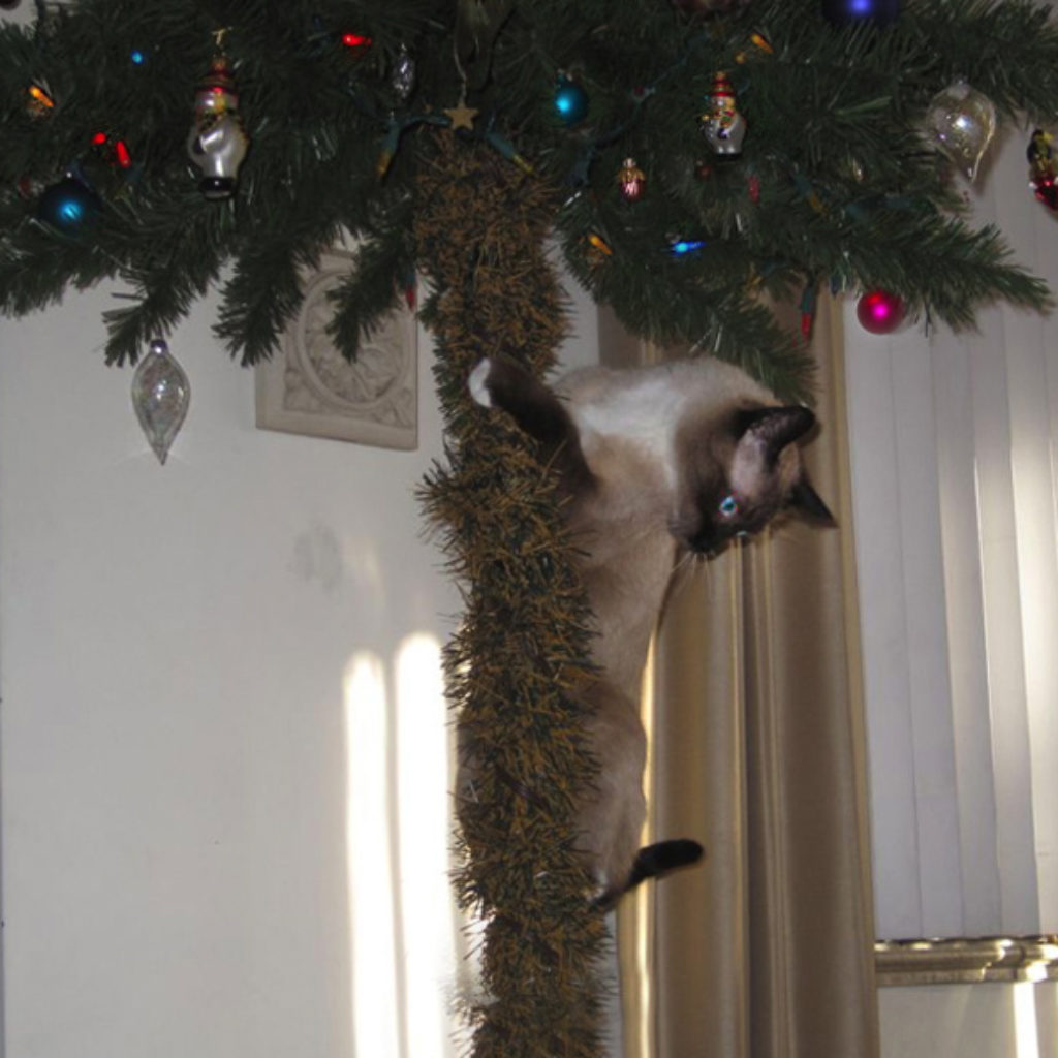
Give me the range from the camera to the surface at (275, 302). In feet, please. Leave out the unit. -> 5.9
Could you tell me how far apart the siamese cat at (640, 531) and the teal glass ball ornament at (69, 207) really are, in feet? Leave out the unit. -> 1.8
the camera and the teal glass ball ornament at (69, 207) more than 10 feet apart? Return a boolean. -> False
